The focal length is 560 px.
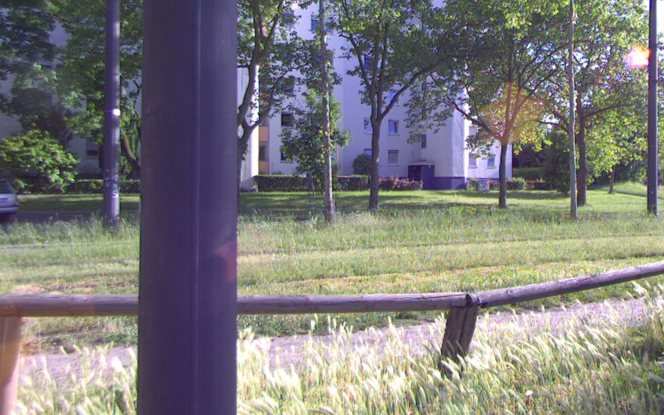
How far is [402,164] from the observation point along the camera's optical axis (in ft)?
174

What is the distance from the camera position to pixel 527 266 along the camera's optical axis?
8.19 metres

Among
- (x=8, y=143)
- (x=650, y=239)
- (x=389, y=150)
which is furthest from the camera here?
(x=389, y=150)

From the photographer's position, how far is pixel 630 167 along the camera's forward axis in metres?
63.6

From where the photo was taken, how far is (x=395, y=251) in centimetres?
916

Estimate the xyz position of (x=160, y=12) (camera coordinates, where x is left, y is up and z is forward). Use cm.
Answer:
(54, 60, 184)

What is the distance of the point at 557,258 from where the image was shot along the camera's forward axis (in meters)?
8.96

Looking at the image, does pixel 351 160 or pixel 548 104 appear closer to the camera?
pixel 548 104

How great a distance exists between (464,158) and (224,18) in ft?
185

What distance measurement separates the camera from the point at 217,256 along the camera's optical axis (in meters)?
9.87

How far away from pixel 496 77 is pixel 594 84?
619cm

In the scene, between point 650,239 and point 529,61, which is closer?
point 650,239

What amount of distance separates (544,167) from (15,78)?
38.6 meters

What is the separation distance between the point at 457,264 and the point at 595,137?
98.5ft

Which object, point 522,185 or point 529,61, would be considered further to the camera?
point 522,185

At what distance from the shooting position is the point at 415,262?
8.84m

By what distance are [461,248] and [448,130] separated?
41.9 metres

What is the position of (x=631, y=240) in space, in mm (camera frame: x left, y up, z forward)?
(-6239, -675, 10941)

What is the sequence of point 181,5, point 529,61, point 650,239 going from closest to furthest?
point 181,5, point 650,239, point 529,61

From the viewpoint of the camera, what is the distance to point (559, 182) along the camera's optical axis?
47.0 m

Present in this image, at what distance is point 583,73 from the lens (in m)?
28.6

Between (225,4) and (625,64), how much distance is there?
30845 millimetres

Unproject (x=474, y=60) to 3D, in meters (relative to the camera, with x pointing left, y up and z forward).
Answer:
(-6.90, 6.83, 25.94)
